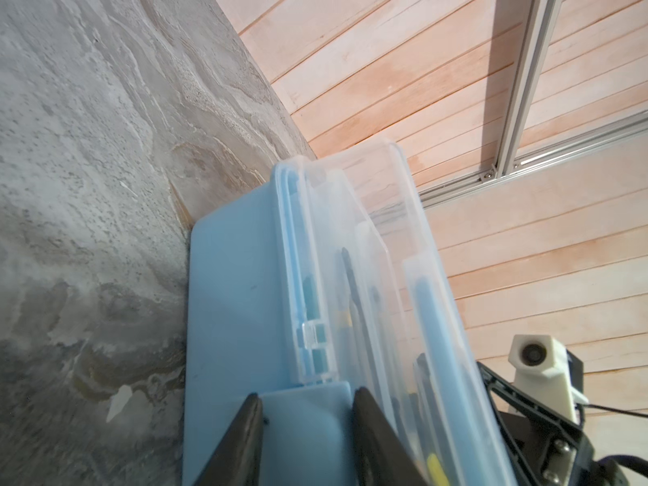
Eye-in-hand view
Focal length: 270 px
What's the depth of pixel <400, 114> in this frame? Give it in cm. Approximately 56 cm
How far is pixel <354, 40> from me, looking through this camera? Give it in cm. Approximately 42 cm
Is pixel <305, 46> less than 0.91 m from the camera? Yep
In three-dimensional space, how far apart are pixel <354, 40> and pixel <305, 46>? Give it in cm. Approximately 8 cm
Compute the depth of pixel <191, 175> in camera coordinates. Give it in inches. Approximately 7 in
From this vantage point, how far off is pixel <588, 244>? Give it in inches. Approximately 25 in
